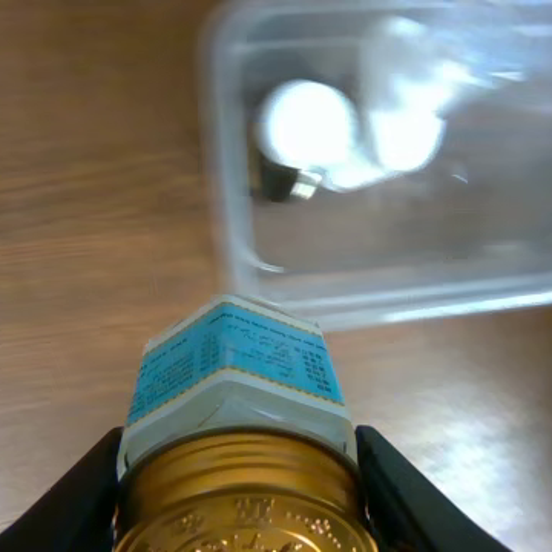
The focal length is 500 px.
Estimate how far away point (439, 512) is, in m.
0.062
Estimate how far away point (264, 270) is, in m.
0.302
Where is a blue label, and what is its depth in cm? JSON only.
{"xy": [238, 339], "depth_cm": 9.1}
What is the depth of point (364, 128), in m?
0.205
